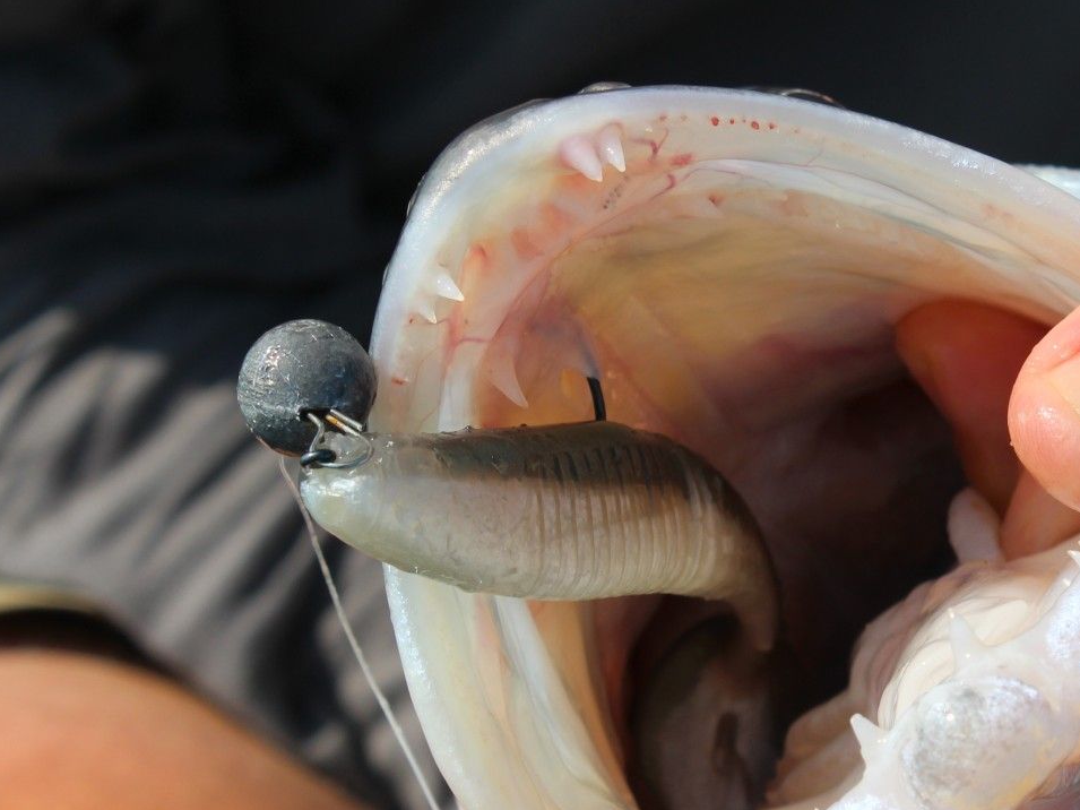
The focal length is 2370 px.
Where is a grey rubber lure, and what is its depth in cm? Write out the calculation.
Pixel: (504, 490)
Edges: (240, 404), (774, 582)
Size in pixels = √((774 - 240)² + (582 - 404)²) = 563 px
Actual size ≈ 6.2 cm
Distance = focal length × actual size / size in pixels = 2370 × 6.2 / 563 = 26.1 cm
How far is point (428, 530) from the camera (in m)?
0.250
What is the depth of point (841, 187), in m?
0.283
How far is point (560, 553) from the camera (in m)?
0.268
